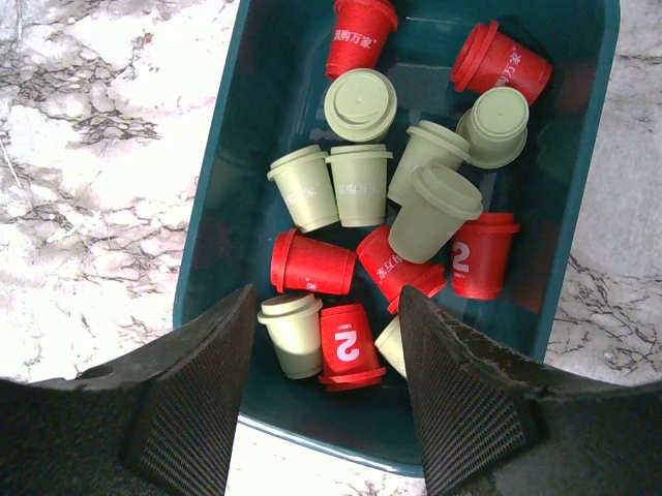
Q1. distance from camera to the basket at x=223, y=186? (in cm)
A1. 20 centimeters

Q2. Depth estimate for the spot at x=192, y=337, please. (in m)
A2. 0.10 meters

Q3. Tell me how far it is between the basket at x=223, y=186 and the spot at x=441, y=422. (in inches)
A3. 6 inches

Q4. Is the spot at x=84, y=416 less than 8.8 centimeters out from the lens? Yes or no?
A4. yes

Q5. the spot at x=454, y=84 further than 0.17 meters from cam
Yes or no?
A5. yes

